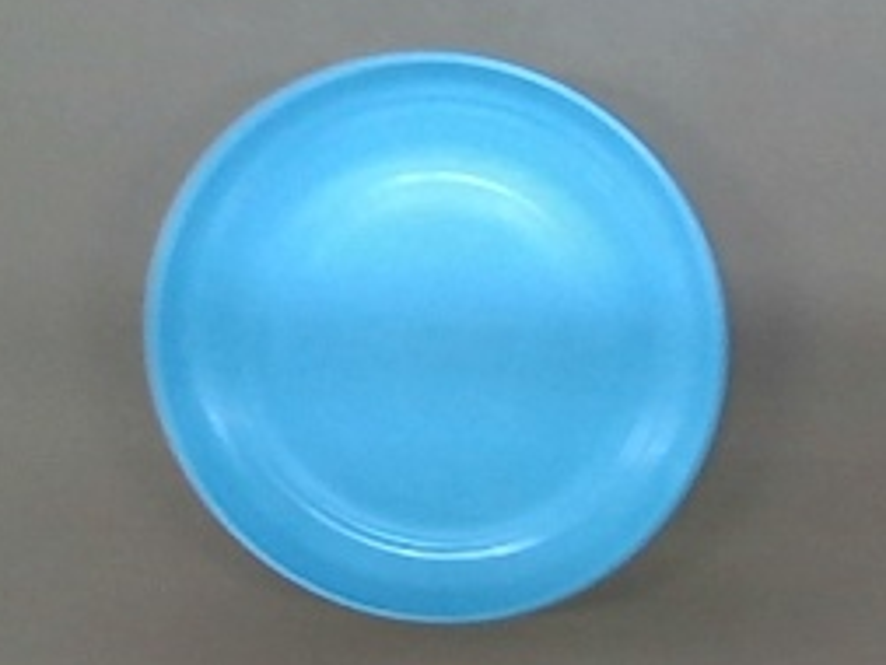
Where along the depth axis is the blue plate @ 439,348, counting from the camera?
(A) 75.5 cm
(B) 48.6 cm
B
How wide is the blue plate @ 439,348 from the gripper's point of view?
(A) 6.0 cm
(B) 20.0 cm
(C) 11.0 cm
B
